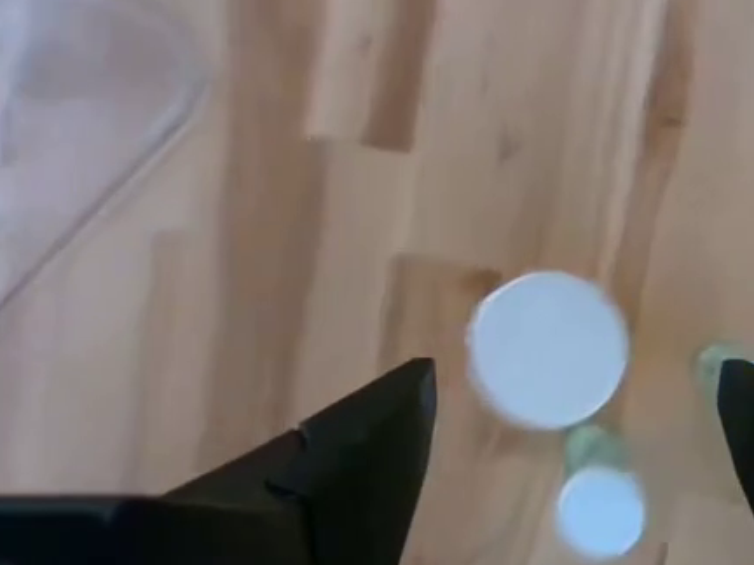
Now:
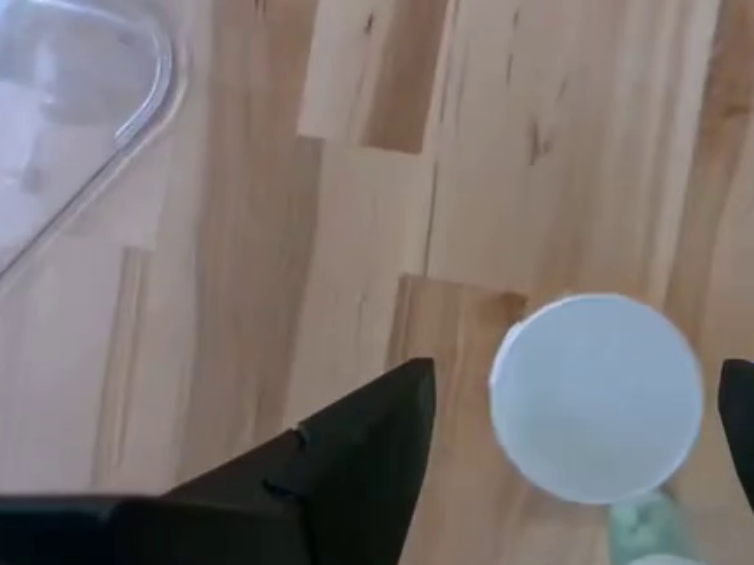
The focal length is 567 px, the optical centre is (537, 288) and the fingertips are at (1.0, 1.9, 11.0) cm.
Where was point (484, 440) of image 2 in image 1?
[464, 391]
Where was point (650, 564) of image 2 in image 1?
[588, 474]
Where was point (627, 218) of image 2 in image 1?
[582, 209]
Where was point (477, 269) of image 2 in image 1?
[458, 248]
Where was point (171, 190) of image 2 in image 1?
[197, 183]
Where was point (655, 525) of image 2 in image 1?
[601, 455]
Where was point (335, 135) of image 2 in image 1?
[339, 136]
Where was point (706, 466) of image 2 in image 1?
[643, 408]
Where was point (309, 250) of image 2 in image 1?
[317, 233]
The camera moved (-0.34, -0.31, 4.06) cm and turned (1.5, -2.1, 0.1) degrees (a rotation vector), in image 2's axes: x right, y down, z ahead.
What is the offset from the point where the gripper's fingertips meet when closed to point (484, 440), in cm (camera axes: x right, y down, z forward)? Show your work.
In image 1: (464, 391)
Lens distortion: small
Without the rotation = (464, 391) rotated by (-1.5, 2.1, -0.1) degrees = (485, 406)
Parallax in y = 406 − 440 = -34 px
Pixels from centre = 406 − 288 = 118 px
Depth = (focal length × move down − pixels from centre × move ahead) ÷ parallax = (567 × (-0.31) − 118 × 4.06) ÷ (-34) = (-175.77 − 479.08) ÷ (-34) = -654.85 ÷ (-34) = 19.3 cm
Right of the camera = (x − centre x) × depth ÷ focal length = (484 − 537) × 19.3 ÷ 567 = -1.8 cm
Down from the camera = (y − centre y) × depth ÷ focal length = (440 − 288) × 19.3 ÷ 567 = 5.2 cm
From the fingertips = (right, down, depth) − fingertips = (-1.8, 5.2, 19.3) − (1.0, 1.9, 11.0) = (-2.8, 3.3, 8.3) cm
Is that point where the fingertips would close? no
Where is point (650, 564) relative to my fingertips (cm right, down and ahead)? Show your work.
In image 1: (588, 474)
Lens distortion: small
Without the rotation = (588, 474) rotated by (-1.5, 2.1, -0.1) degrees = (610, 491)
Parallax in y = 491 − 564 = -73 px
Pixels from centre = 491 − 288 = 203 px
Depth = (focal length × move down − pixels from centre × move ahead) ÷ parallax = (567 × (-0.31) − 203 × 4.06) ÷ (-73) = (-175.77 − 824.18) ÷ (-73) = -999.95 ÷ (-73) = 13.7 cm
Right of the camera = (x − centre x) × depth ÷ focal length = (650 − 537) × 13.7 ÷ 567 = 2.7 cm
Down from the camera = (y − centre y) × depth ÷ focal length = (564 − 288) × 13.7 ÷ 567 = 6.7 cm
From the fingertips = (right, down, depth) − fingertips = (2.7, 6.7, 13.7) − (1.0, 1.9, 11.0) = (1.7, 4.8, 2.7) cm
Is that point where the fingertips would close? no
